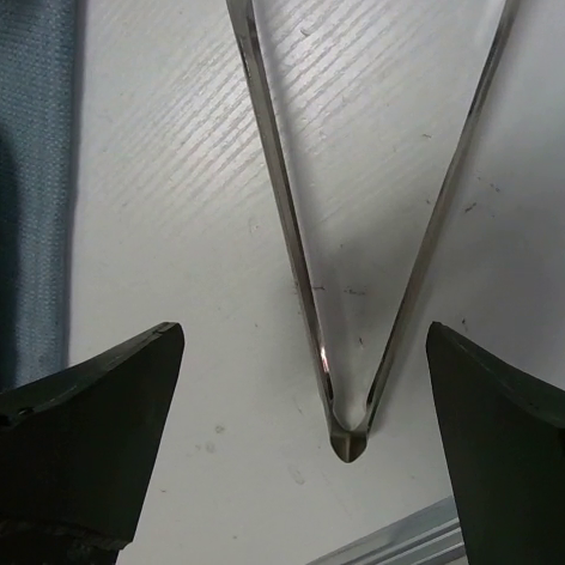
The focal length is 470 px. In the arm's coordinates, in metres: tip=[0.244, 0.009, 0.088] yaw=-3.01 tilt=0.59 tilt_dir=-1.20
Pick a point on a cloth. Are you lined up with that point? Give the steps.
Cloth: at (7, 41)
Going straight down, the gripper lands at: (337, 267)
Gap right in the picture: about -0.149 m
Gap up in the picture: about 0.100 m
Picture right, in the arm's axes = (cos(yaw), sin(yaw)) = (cos(-3.01), sin(-3.01)) = (-0.991, -0.131)
Picture up, in the arm's axes = (-sin(yaw), cos(yaw)) = (0.131, -0.991)
Move = gap right * picture right + gap up * picture up = -0.149 * (-0.991, -0.131) + 0.100 * (0.131, -0.991) = (0.161, -0.080) m
Target = tip + move = (0.244, 0.009) + (0.161, -0.080) = (0.405, -0.071) m
Length of the move = sqrt(0.161^2 + (-0.080)^2) = 0.180 m
Lined up (within 0.02 m)? 0.180 >= 0.02, so no
